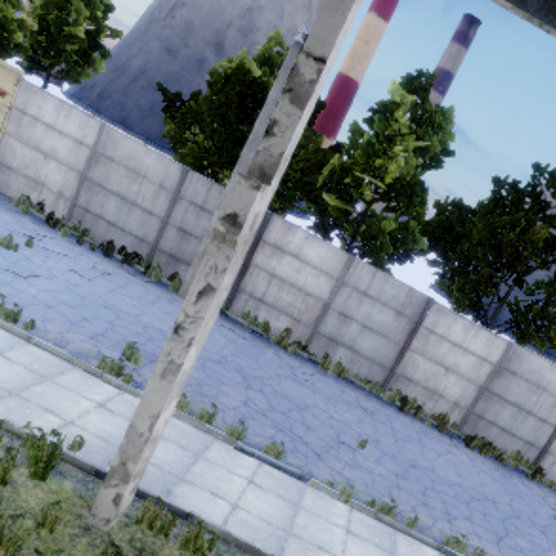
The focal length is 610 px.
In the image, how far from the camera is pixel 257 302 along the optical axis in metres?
21.2

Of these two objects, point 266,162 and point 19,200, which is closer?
point 266,162

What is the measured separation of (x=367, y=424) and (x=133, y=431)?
10311mm

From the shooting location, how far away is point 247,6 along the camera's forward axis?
86617 millimetres

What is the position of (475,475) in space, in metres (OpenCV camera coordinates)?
(5.85, 5.85, 16.68)

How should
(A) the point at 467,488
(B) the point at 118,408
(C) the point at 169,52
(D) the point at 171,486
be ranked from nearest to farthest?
(D) the point at 171,486 < (B) the point at 118,408 < (A) the point at 467,488 < (C) the point at 169,52

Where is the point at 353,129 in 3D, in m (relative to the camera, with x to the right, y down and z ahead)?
(3.09, -5.47, 24.45)

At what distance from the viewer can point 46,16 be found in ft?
118

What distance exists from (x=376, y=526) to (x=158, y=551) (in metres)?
4.88

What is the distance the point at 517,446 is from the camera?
19731mm

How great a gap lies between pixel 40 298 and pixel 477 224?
1413 cm

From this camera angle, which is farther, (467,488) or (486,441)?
(486,441)

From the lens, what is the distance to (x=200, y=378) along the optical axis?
14.5 m

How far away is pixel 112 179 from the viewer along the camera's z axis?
2180 cm

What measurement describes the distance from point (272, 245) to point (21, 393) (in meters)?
11.7

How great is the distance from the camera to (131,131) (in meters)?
83.1

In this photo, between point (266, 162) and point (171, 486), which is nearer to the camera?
point (266, 162)

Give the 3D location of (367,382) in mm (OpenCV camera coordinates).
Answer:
(3114, 3660, 20348)

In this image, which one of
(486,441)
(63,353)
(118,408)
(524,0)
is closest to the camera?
(524,0)

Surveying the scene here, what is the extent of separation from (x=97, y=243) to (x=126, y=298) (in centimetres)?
458

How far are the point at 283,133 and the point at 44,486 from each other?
5.55m

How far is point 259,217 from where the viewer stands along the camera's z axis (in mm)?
7591

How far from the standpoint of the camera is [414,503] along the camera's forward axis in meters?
12.9
